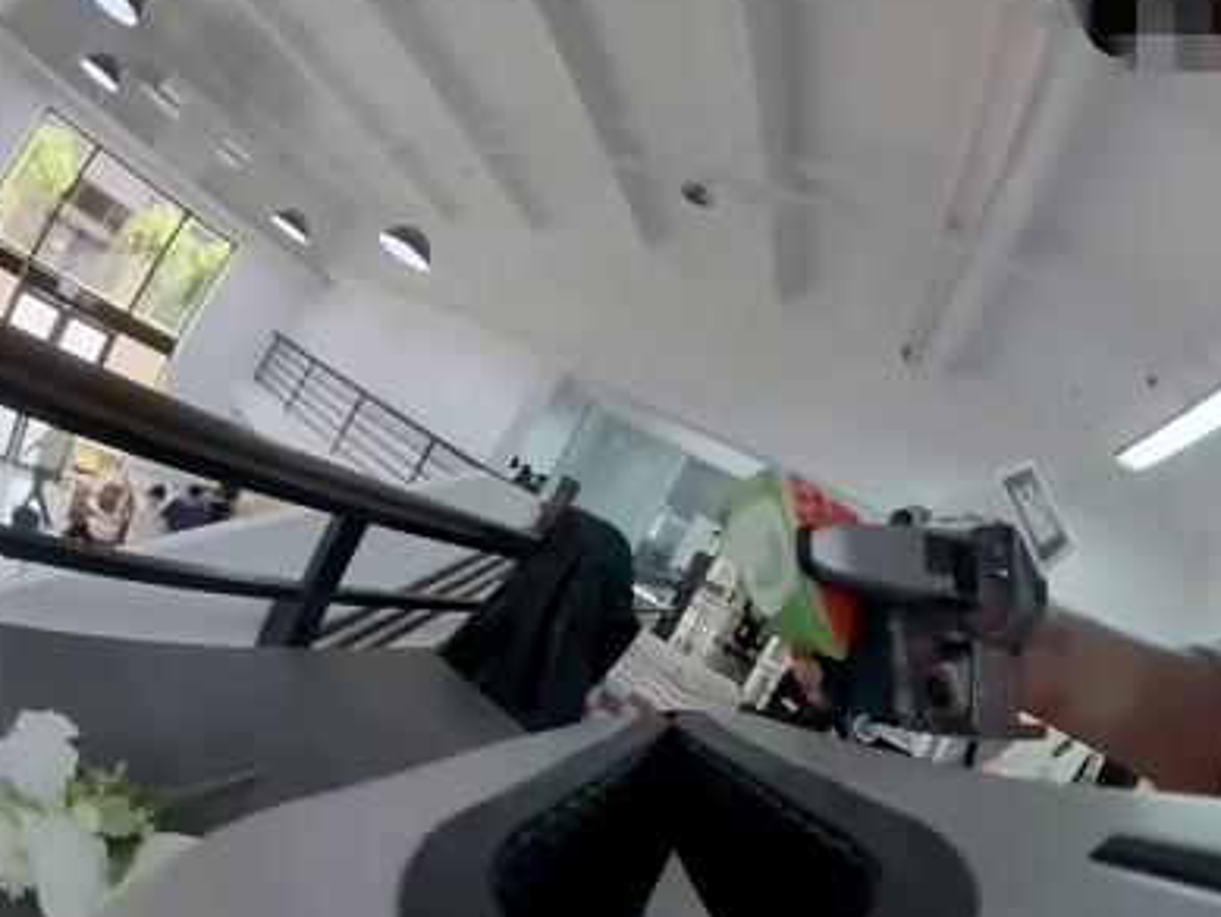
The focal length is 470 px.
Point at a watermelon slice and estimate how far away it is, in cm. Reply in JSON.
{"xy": [767, 510], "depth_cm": 20.4}
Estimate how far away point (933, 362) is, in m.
3.265
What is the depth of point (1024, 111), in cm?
132.8
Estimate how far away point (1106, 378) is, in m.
2.444
